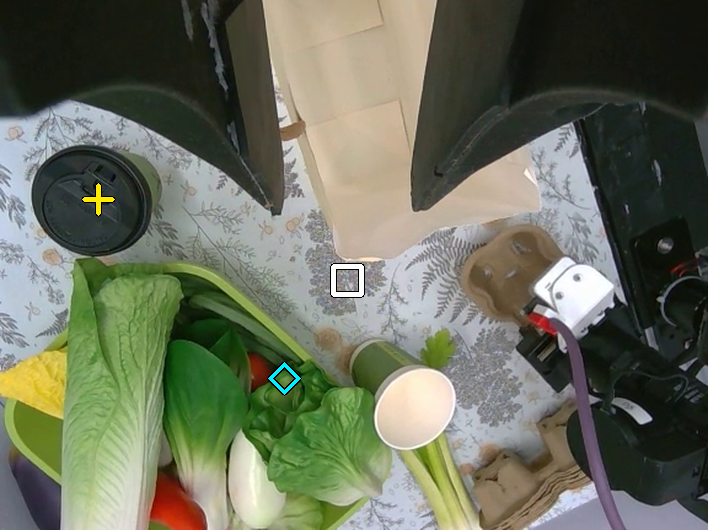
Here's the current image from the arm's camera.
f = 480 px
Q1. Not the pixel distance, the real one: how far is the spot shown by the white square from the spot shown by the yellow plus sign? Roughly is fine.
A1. approx 11 inches

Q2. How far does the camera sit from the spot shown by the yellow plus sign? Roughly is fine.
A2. Approximately 15 inches.

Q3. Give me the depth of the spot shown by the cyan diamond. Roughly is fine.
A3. It's 19 inches away.

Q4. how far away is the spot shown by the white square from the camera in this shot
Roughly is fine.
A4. The depth is 21 inches.

